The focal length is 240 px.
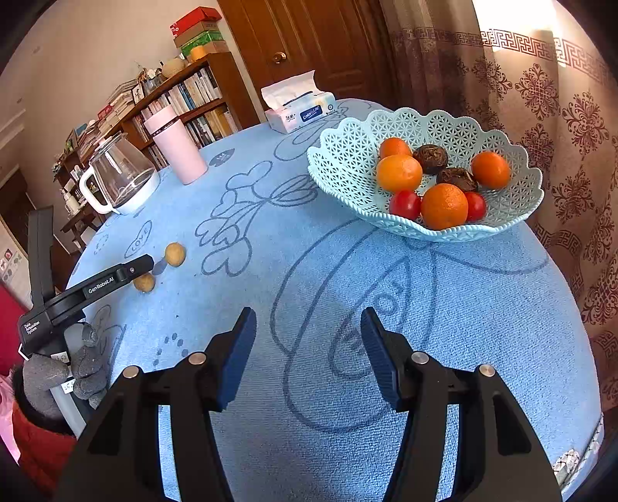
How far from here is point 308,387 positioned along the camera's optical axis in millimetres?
125

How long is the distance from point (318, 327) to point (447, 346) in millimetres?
84

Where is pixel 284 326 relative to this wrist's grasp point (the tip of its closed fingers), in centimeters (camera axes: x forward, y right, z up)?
(3.2, -1.7, -1.6)

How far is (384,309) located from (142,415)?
0.142 metres

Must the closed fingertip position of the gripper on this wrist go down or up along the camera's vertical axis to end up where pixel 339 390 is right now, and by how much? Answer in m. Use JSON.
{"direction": "down", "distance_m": 0.042}

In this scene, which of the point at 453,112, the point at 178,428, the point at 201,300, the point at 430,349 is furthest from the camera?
the point at 453,112

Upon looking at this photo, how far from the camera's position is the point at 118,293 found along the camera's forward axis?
256mm

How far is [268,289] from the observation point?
188 millimetres

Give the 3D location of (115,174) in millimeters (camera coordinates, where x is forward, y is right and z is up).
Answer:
(404, -452, 187)

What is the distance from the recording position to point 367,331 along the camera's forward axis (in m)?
0.101

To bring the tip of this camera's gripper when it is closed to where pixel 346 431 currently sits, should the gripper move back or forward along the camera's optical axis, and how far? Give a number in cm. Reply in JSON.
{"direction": "back", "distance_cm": 3.0}

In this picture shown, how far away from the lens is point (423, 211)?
16.1 cm

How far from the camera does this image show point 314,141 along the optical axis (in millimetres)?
345

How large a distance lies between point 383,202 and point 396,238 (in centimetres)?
4.7

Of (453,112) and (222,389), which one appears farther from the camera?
(453,112)

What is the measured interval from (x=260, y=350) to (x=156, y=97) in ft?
5.015

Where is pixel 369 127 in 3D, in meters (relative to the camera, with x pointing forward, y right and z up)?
(0.243, 0.074, 0.147)

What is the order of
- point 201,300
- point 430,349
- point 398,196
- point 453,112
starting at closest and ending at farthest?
point 430,349 < point 398,196 < point 201,300 < point 453,112

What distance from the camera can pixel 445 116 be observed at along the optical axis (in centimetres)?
21.3

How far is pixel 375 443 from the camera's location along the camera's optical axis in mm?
89

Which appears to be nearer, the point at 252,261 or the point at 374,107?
the point at 252,261

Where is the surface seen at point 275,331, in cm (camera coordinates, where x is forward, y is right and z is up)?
(16.0, -2.2, -5.6)

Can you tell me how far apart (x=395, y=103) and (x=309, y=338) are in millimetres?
1324

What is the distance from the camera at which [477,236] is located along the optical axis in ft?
0.372

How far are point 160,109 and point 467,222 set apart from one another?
1583mm

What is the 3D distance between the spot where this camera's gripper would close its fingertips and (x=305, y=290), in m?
0.048

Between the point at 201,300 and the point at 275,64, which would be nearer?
the point at 201,300
